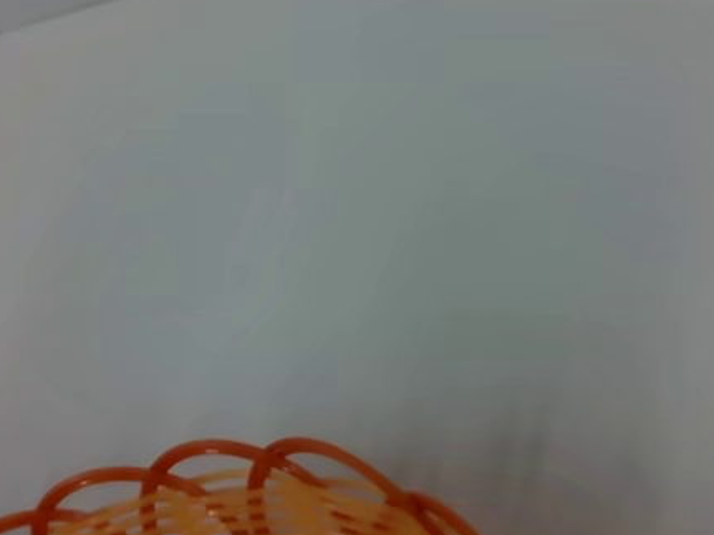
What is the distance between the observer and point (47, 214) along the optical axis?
0.42 m

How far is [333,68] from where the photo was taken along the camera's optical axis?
0.37 meters

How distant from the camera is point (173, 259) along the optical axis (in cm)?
36.6

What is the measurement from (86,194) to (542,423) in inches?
9.23

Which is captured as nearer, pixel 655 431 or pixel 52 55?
pixel 655 431

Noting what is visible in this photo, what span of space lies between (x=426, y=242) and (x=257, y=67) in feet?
0.42

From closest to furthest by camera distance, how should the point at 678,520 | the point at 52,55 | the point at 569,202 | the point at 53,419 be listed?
the point at 678,520 < the point at 569,202 < the point at 53,419 < the point at 52,55

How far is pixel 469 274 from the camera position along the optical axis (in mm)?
291

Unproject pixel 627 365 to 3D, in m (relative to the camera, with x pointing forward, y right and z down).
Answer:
(0.252, 0.067, 0.024)

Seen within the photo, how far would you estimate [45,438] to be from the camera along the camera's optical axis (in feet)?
1.17

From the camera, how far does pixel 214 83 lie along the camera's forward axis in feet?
1.32

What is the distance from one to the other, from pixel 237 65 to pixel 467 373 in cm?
18.4

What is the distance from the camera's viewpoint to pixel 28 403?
1.218 feet

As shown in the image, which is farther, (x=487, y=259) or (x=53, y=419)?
(x=53, y=419)

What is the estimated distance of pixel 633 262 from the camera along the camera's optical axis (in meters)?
0.26

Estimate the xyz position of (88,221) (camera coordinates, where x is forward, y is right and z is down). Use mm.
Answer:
(405, -108, -19)

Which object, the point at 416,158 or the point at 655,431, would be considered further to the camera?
the point at 416,158

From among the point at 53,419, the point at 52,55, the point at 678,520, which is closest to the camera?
the point at 678,520

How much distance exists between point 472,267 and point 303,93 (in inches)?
4.50

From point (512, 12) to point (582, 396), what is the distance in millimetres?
139

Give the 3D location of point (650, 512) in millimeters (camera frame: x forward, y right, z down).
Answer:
(232, 67, 56)

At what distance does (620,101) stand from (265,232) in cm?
12.6

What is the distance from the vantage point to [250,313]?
13.04 inches
